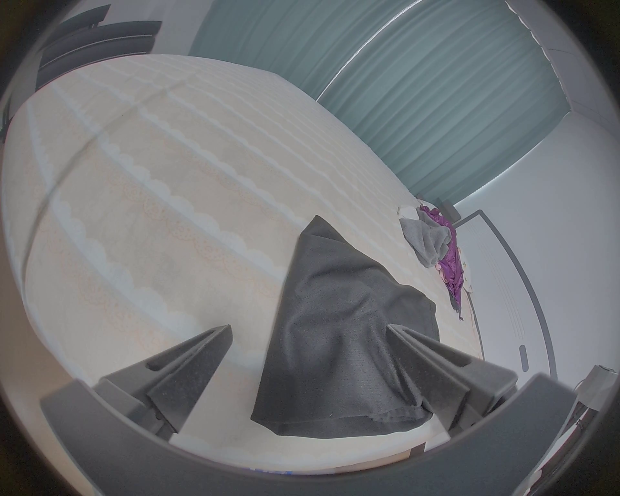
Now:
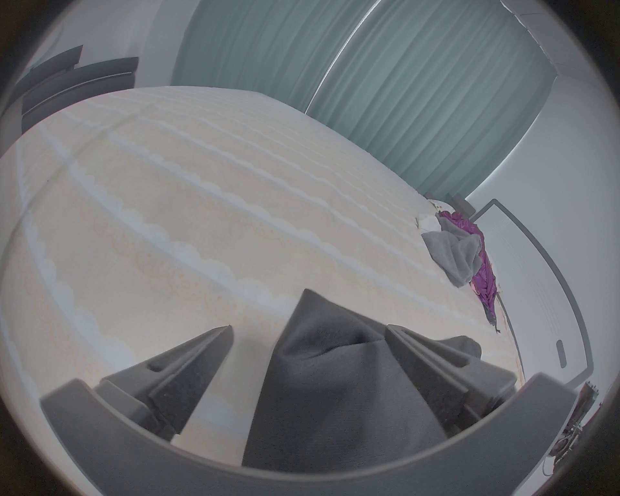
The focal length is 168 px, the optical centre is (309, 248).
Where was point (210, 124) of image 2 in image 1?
[245, 103]
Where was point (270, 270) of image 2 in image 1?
[293, 203]
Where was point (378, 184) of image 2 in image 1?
[371, 175]
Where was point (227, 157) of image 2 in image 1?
[263, 132]
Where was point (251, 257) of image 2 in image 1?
[283, 194]
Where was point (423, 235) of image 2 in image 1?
[401, 220]
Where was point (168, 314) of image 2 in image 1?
[238, 209]
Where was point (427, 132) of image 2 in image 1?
[428, 138]
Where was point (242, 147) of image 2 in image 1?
[272, 126]
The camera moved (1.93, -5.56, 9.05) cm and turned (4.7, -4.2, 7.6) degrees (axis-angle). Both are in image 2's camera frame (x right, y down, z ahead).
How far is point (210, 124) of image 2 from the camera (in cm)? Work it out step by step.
Match in image 1: (245, 103)
Lens distortion: too large to triangulate
Depth ≈ 23.5 cm
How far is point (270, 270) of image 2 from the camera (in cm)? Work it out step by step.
Match in image 1: (293, 203)
Lens distortion: small
Corrected for the turn = (293, 203) rotated by (-4.7, 4.2, -7.6) degrees = (301, 219)
Shift in y = 219 − 270 = -51 px
Pixels from centre = 219 − 248 = -29 px
Depth = (focal length × move down − pixels from centre × move ahead) / shift = (168 × (-5.56) − (-29) × 9.05) / (-51) = (-934.08 − (-262.45)) / (-51) = -671.63 / (-51) = 13.2 cm
